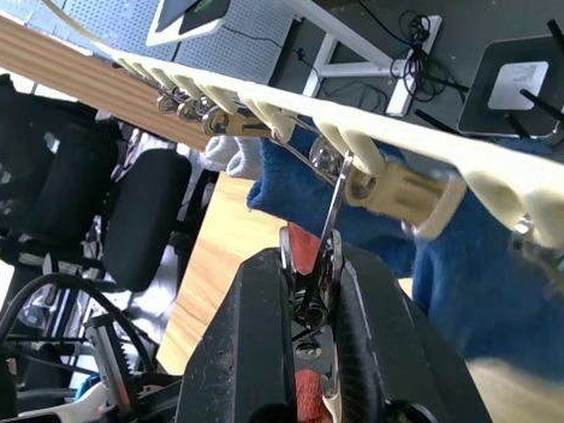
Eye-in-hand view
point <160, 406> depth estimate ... 0.19 meters
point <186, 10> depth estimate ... 1.14 meters
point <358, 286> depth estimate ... 0.08 meters
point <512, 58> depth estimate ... 1.05 meters
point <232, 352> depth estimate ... 0.07 meters
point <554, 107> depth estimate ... 0.97 meters
